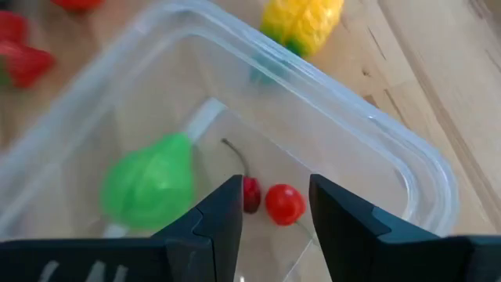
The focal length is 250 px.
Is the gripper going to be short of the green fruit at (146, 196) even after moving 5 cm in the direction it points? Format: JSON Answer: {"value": false}
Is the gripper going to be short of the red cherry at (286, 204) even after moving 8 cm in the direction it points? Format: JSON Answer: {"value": false}
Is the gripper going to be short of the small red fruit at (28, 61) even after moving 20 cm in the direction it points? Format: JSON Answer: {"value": false}
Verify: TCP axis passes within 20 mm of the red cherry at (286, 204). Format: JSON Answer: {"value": false}
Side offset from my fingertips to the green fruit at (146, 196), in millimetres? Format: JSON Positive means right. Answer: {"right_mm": -69}
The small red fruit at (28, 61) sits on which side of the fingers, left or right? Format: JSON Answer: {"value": "left"}
